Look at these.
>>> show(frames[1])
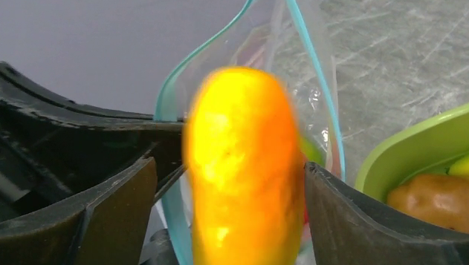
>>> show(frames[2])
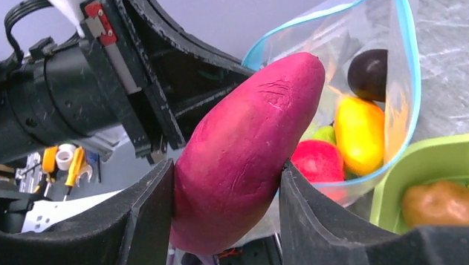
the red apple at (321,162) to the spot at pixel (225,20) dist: 33.4 centimetres
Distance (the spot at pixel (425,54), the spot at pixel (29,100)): 45.9 centimetres
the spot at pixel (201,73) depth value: 20.4 centimetres
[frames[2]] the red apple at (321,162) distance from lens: 29.8 centimetres
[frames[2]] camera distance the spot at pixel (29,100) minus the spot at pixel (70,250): 13.2 centimetres
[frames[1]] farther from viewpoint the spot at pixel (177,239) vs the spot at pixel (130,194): the spot at pixel (177,239)
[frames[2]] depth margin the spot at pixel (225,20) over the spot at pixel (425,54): 10.7 centimetres
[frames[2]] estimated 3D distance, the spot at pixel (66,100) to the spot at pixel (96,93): 1.8 centimetres
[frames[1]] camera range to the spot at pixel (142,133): 17.3 centimetres
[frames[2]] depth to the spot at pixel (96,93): 18.6 centimetres
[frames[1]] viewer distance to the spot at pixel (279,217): 12.9 centimetres
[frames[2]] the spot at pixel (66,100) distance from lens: 18.7 centimetres
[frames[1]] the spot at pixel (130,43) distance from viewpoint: 46.3 centimetres
